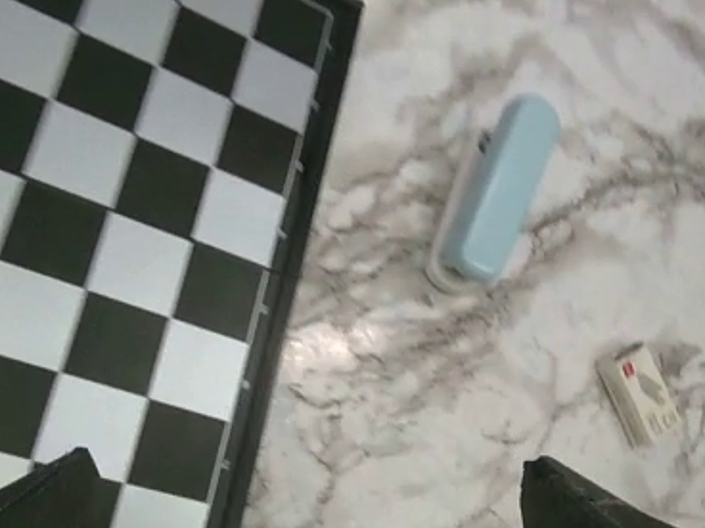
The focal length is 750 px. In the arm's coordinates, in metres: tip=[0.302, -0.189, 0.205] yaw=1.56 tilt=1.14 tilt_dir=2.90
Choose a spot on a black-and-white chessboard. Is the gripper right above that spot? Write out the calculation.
Black-and-white chessboard: at (23, 138)
Going straight down, the gripper lands at: (134, 505)
Gap right in the image: about -0.054 m
Gap up in the image: about 0.144 m
Image right, in the arm's axes = (cos(yaw), sin(yaw)) = (cos(1.56), sin(1.56)) = (0.011, 1.000)
Image up, in the arm's axes = (-sin(yaw), cos(yaw)) = (-1.000, 0.011)
Move = gap right * image right + gap up * image up = -0.054 * (0.011, 1.000) + 0.144 * (-1.000, 0.011) = (-0.145, -0.052) m
Goal = tip + move = (0.302, -0.189) + (-0.145, -0.052) = (0.157, -0.241) m
Length of the move = sqrt((-0.145)^2 + (-0.052)^2) = 0.154 m
Lined up (within 0.02 m)? 0.154 >= 0.02, so no
